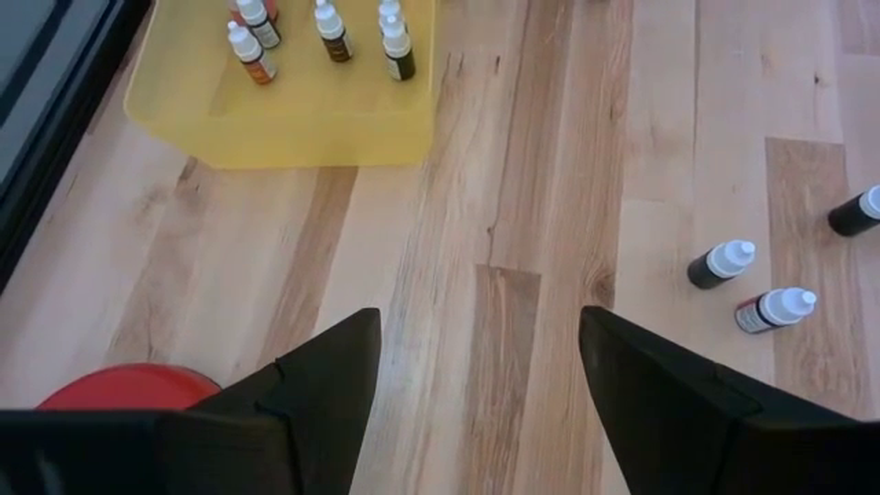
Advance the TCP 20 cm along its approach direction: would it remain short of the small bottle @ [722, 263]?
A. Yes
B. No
B. No

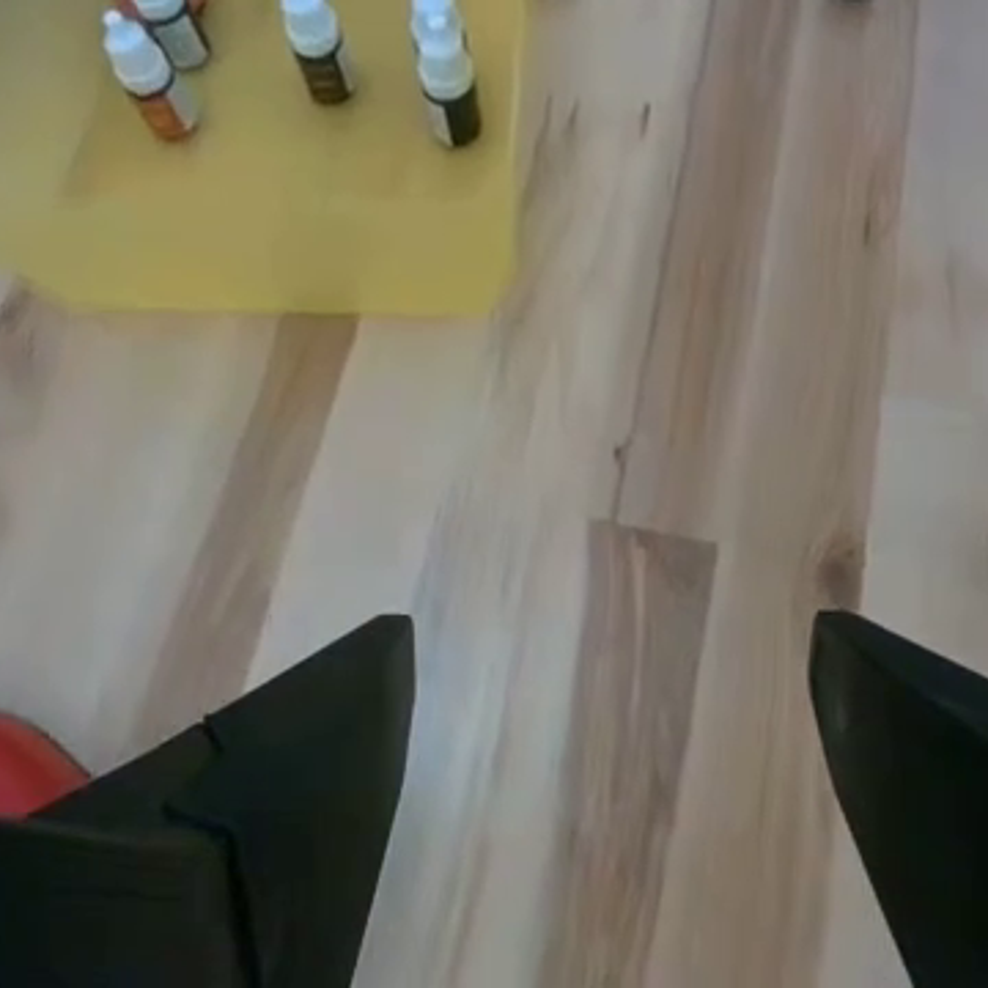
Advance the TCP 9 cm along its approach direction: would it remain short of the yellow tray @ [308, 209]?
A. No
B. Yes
B. Yes

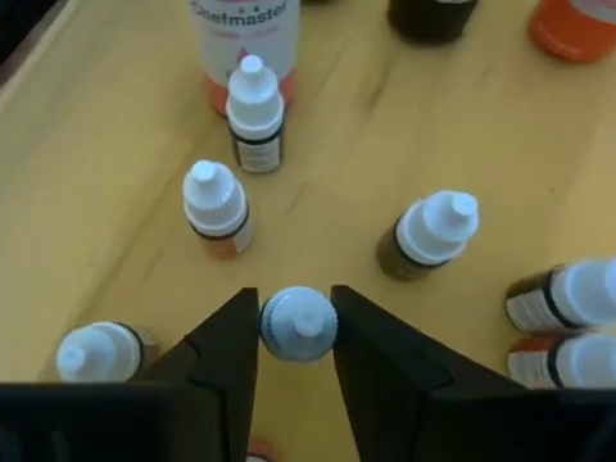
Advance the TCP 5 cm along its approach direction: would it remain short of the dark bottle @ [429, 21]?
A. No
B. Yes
B. Yes

